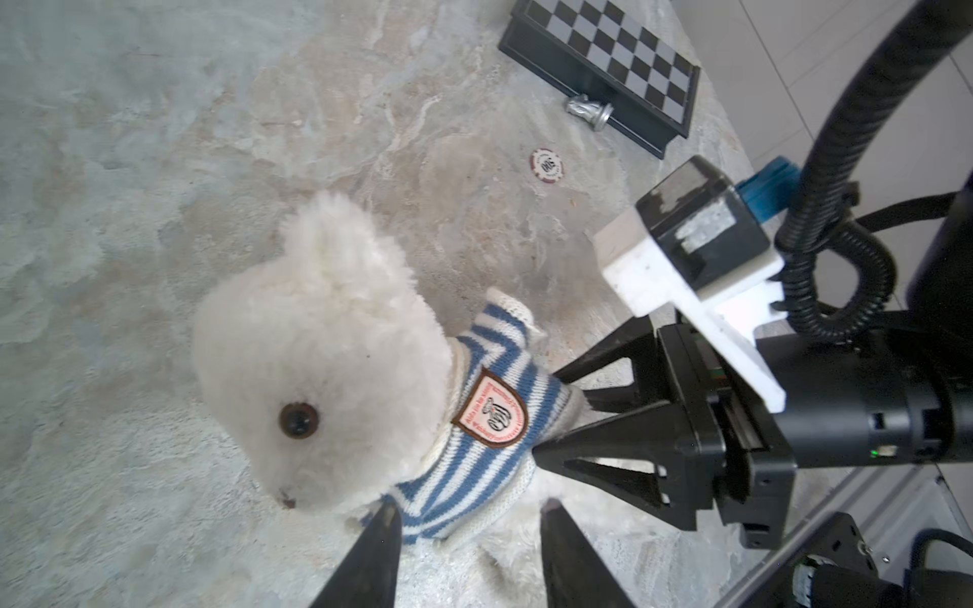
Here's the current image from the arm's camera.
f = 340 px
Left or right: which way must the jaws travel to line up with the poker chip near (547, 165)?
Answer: right
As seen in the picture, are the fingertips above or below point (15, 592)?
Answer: above
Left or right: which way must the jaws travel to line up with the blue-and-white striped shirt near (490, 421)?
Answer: right
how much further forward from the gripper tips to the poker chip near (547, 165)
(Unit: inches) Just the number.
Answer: 14.0
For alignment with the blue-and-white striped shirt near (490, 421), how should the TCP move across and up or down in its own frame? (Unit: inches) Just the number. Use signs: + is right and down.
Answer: [0.5, 1.4]
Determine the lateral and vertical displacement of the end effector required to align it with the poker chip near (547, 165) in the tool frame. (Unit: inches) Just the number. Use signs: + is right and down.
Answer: [3.6, -2.6]
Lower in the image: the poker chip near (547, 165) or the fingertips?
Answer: the fingertips
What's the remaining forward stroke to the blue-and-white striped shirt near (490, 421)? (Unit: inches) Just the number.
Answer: 3.0
